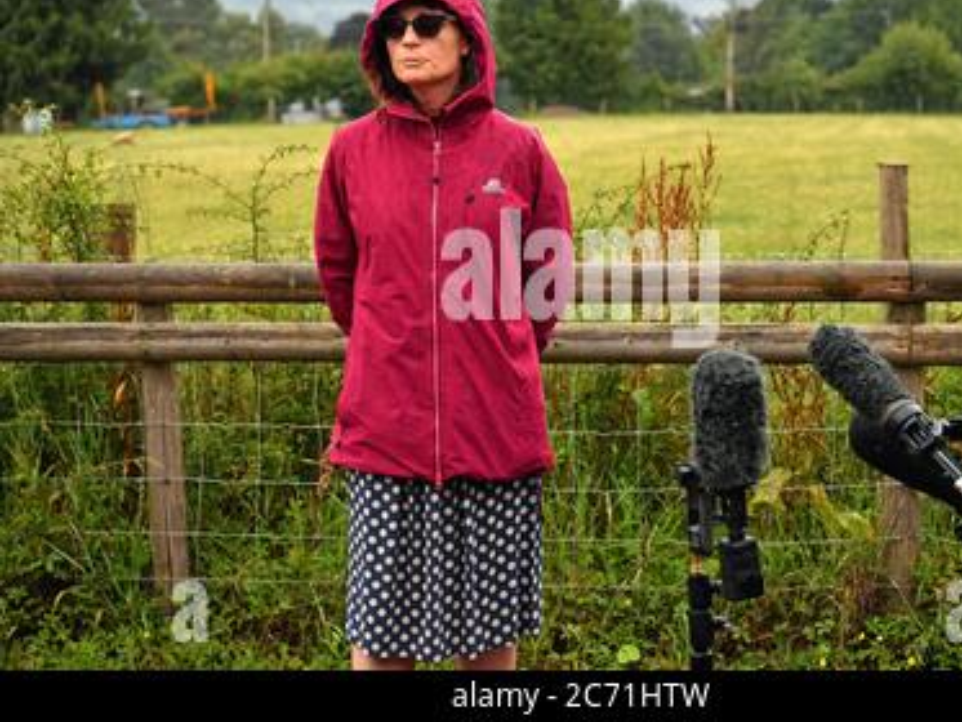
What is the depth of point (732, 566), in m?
2.54
